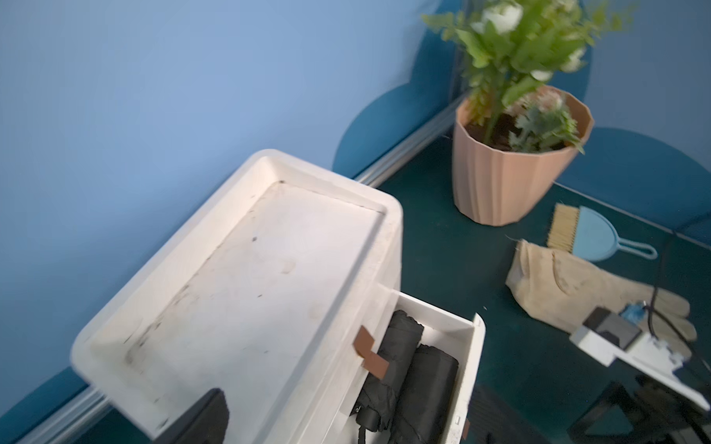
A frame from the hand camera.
[INFO] lens-to-pixel (135,391) distance: 7 in
[INFO] lens-to-pixel (562,265) distance: 18 in
[INFO] lens-to-pixel (395,417) distance: 13 in
[INFO] lens-to-pixel (424,138) distance: 26 in
[INFO] lens-to-pixel (216,382) distance: 8 in
[INFO] lens-to-pixel (418,166) distance: 26 in
